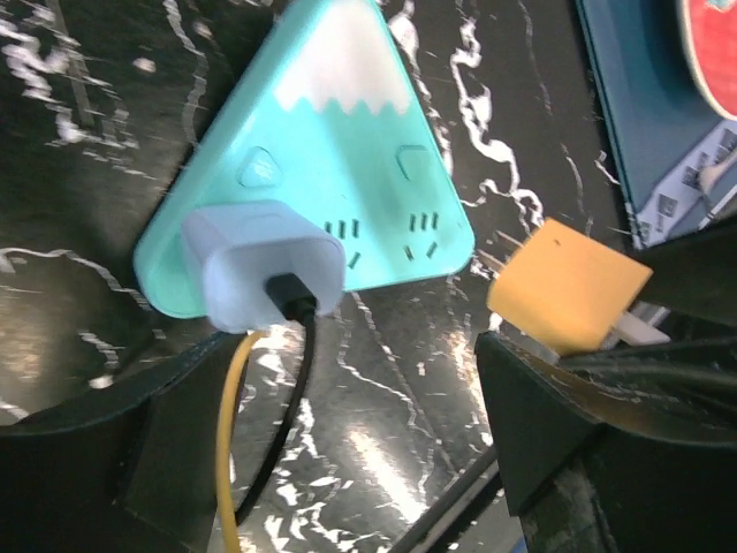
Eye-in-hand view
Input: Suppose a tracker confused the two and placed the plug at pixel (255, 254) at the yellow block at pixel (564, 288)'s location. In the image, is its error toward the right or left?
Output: Right.
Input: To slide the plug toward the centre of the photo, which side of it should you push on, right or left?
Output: Left.
